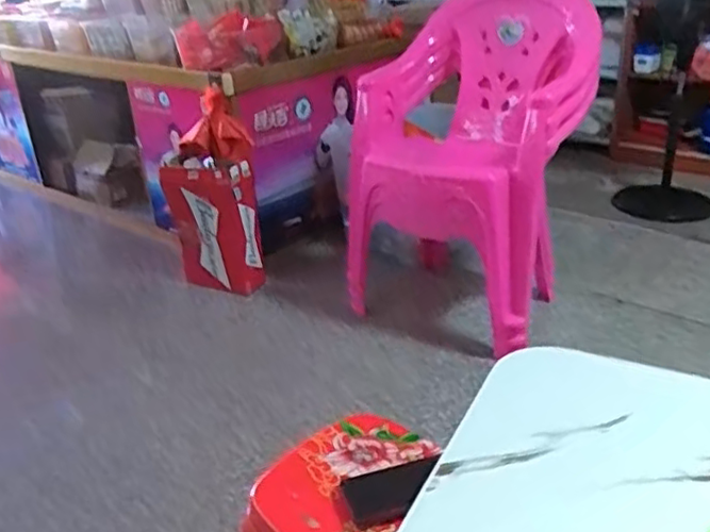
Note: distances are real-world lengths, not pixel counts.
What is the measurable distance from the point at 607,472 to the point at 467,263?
1.417 metres

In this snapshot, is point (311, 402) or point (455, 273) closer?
point (311, 402)

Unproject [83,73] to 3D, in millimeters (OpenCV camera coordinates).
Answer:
(-1053, -746, 2637)

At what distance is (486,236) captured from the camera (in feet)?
5.407

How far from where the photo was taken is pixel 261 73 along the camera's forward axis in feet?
6.892

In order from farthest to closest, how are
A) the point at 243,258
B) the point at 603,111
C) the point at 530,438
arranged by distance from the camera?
the point at 603,111 → the point at 243,258 → the point at 530,438

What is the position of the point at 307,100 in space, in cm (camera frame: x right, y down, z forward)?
(-15.4, -53.2, 219.2)

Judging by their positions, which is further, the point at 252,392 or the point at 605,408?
the point at 252,392

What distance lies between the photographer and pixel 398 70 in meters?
1.959

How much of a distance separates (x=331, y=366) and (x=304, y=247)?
66.0 cm

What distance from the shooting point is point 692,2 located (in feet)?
7.115

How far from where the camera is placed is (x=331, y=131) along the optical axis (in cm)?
228.6

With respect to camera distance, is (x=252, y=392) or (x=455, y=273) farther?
(x=455, y=273)

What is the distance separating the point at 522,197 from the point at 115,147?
1.639 meters

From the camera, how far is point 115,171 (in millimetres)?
2615

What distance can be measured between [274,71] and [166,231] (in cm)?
72.5

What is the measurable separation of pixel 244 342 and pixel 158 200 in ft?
3.067

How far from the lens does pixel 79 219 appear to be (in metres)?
2.454

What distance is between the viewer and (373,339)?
1.705 m

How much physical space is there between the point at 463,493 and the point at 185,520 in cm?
102.9

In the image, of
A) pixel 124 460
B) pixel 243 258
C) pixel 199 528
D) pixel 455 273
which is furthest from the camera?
pixel 243 258

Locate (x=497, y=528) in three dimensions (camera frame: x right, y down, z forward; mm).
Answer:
(104, 191, 505)

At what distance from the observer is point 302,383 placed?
168.0cm
